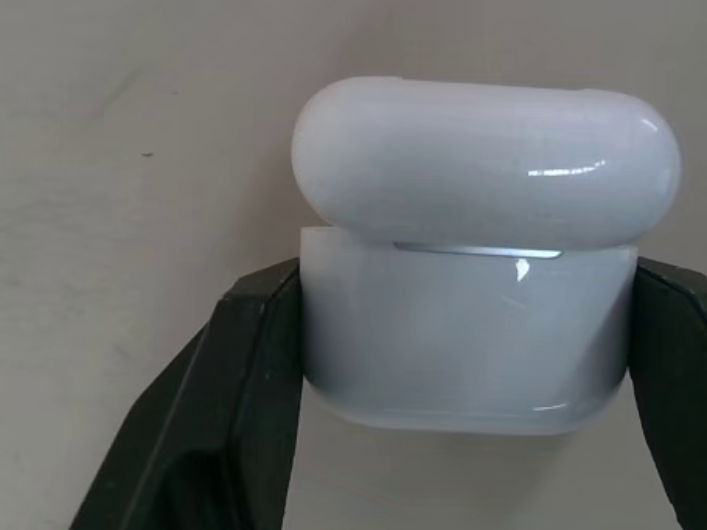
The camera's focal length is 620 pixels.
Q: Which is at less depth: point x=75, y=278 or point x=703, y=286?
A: point x=703, y=286
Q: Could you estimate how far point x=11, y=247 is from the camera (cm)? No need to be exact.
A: 12
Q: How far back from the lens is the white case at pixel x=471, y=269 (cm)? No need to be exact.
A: 8
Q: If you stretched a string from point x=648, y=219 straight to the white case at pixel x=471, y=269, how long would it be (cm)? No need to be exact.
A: 2
